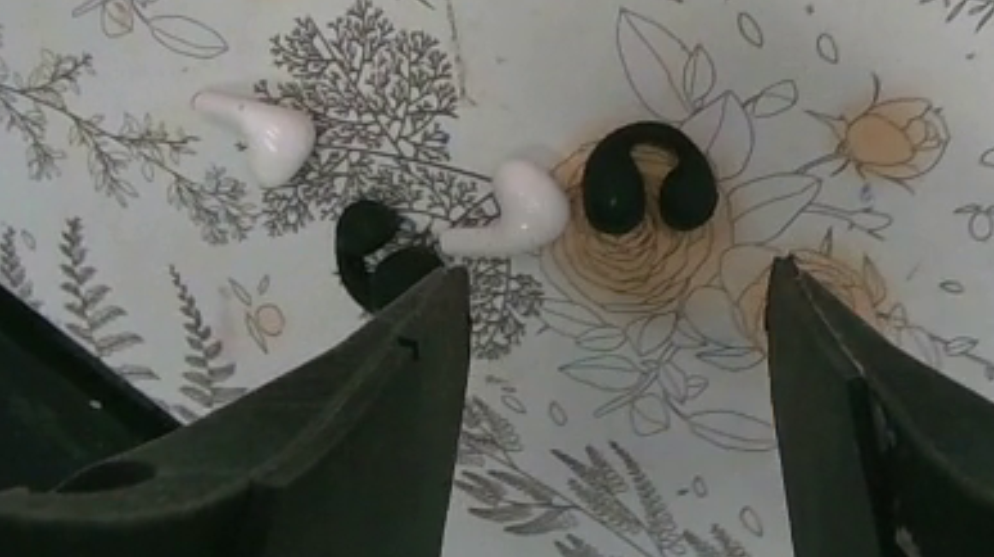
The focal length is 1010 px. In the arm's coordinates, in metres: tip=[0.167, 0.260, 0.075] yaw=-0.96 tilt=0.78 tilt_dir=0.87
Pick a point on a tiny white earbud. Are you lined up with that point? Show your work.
Tiny white earbud: pixel (532, 201)
Where the gripper would land if lowered straight down: (689, 223)
Offset right in the image: about -0.032 m
Offset up in the image: about 0.004 m
Image right, in the arm's axes = (cos(yaw), sin(yaw)) = (cos(-0.96), sin(-0.96)) = (0.574, -0.819)
Image up, in the arm's axes = (-sin(yaw), cos(yaw)) = (0.819, 0.574)
Move = offset right * image right + offset up * image up = -0.032 * (0.574, -0.819) + 0.004 * (0.819, 0.574) = (-0.015, 0.029) m
Goal = tip + move = (0.167, 0.260) + (-0.015, 0.029) = (0.152, 0.289) m
Distance to move = sqrt((-0.015)^2 + 0.029^2) = 0.033 m
Lined up (within 0.02 m)? 0.033 >= 0.02, so no
